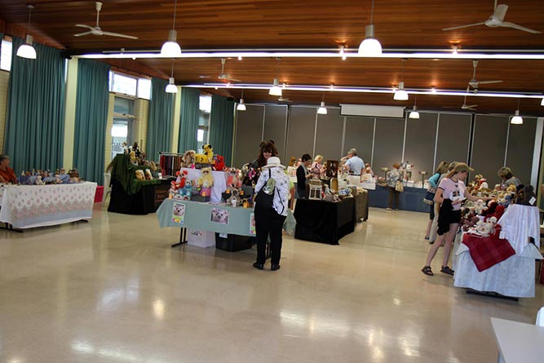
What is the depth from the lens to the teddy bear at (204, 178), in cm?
584.8
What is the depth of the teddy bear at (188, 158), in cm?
774.4
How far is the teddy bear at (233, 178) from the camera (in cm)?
595.7
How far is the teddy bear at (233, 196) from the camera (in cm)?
565.2
